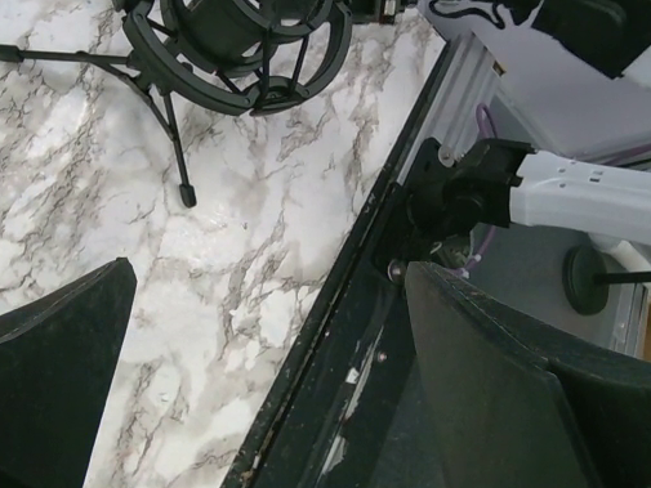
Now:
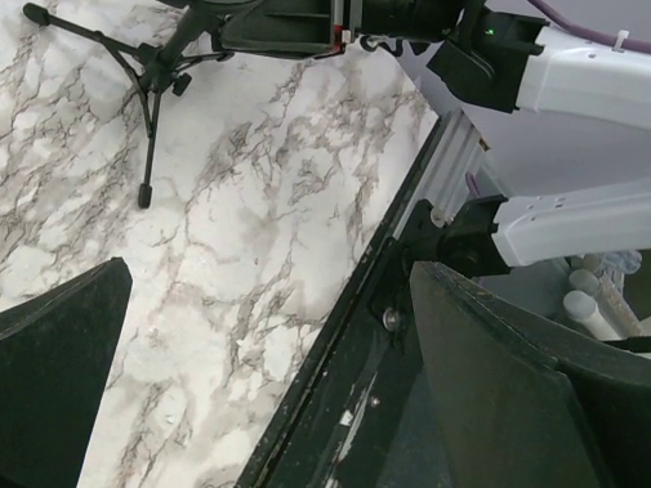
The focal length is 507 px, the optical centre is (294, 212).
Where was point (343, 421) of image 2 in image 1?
[349, 379]
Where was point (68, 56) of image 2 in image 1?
[13, 22]
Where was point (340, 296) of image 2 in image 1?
[341, 252]
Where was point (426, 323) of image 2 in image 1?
on the gripper
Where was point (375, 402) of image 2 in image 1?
[382, 357]
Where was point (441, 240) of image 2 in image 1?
[448, 181]
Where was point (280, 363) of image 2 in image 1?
[278, 329]
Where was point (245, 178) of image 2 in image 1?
[227, 137]
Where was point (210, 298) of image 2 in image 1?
[197, 270]
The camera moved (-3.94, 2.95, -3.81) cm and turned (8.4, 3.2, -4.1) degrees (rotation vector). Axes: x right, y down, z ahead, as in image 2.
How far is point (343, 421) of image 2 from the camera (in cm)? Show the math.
Same point in image 1: (349, 379)
Lens distortion: small
Corrected for the turn = (349, 379) rotated by (-8.4, -3.2, 4.1) degrees = (307, 468)
Disparity in y = 468 - 421 = 47 px
Pixels from centre = 468 - 212 = 256 px
Depth = (focal length · move down - pixels from centre · move ahead) / disparity = (507 · 2.95 - 256 · (-3.81)) / 47 = (1495.65 - (-975.36)) / 47 = 2471.01 / 47 = 52.6 cm
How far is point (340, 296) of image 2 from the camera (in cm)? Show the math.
Same point in image 1: (341, 252)
Lens distortion: small
Corrected for the turn = (341, 252) rotated by (-8.4, -3.2, 4.1) degrees = (308, 330)
Disparity in y = 330 - 296 = 34 px
Pixels from centre = 330 - 212 = 118 px
Depth = (focal length · move down - pixels from centre · move ahead) / disparity = (507 · 2.95 - 118 · (-3.81)) / 34 = (1495.65 - (-449.58)) / 34 = 1945.23 / 34 = 57.2 cm
